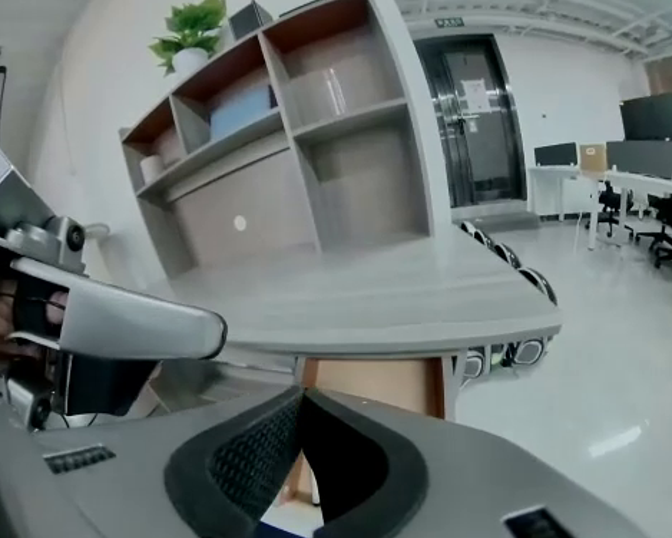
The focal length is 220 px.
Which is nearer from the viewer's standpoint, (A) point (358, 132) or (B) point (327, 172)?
(A) point (358, 132)

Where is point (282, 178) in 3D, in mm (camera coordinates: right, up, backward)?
(-148, 262, -585)

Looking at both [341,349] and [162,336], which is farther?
[341,349]

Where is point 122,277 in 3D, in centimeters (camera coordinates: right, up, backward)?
(-130.2, -4.1, -95.2)

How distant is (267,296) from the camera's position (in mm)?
327

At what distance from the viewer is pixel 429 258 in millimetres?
333

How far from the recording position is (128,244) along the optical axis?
32.65 inches

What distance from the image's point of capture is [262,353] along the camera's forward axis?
27.9cm

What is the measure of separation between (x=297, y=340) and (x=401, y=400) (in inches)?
6.75

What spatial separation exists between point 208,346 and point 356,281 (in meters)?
0.238

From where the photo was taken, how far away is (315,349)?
0.200m

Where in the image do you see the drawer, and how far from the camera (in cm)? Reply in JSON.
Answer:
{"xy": [371, 383], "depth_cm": 28.1}

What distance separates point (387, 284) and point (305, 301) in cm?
11.0

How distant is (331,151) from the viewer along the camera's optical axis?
53.1cm

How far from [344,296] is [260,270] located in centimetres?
27.6

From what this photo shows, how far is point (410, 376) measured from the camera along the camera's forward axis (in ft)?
0.898

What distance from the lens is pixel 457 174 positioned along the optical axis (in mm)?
2717

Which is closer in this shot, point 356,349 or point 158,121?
point 356,349
